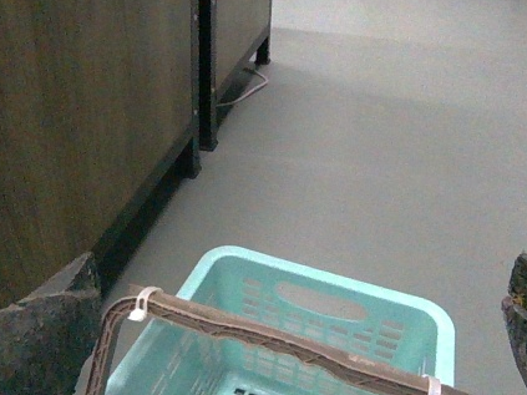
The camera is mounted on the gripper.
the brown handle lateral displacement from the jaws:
right 68 millimeters
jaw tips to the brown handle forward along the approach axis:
136 millimeters
